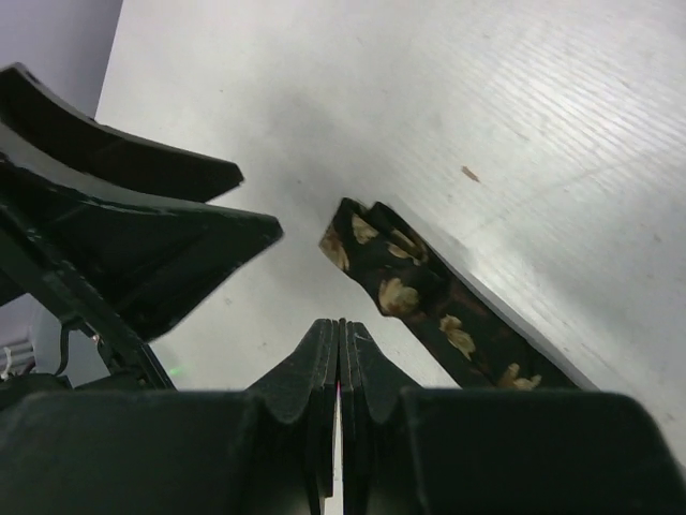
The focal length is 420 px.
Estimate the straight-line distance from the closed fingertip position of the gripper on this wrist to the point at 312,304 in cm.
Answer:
16.1

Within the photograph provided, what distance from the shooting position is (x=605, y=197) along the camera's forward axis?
0.193 metres

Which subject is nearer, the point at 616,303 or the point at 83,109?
the point at 616,303

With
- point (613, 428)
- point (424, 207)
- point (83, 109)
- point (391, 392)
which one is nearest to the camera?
point (613, 428)

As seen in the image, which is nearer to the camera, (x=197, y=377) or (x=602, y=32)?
(x=602, y=32)

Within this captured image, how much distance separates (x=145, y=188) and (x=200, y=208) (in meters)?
0.077

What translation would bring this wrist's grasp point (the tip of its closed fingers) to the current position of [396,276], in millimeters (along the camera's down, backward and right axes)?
(-8, -74, 32)

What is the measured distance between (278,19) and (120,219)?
21.1 centimetres

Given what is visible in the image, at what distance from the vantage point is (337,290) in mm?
293

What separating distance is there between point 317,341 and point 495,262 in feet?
0.482

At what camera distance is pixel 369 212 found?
0.846 feet

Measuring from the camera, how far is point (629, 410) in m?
0.031

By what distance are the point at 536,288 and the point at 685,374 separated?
7.0cm

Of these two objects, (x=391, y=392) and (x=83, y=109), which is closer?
(x=391, y=392)

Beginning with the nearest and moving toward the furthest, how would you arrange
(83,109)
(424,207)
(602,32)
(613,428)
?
(613,428), (602,32), (424,207), (83,109)

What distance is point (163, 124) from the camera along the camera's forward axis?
395 mm

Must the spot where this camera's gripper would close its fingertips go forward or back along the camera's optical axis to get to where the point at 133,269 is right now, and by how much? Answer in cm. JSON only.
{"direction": "forward", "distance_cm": 2.3}

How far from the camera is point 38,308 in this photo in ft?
2.065

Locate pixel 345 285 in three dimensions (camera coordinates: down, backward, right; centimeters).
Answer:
(2.0, -28.9, 0.3)

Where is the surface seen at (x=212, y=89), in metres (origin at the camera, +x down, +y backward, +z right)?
(-0.138, -0.348, -0.106)

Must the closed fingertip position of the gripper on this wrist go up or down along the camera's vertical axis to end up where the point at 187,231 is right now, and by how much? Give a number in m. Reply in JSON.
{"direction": "up", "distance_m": 0.029}

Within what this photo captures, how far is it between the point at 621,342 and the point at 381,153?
0.162 metres

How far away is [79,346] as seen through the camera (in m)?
0.567

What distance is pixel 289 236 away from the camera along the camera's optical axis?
0.314m

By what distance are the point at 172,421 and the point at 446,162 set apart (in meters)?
0.228

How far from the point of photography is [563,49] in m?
0.196

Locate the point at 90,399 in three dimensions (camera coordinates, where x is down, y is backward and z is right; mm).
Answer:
(11, -31, -19)
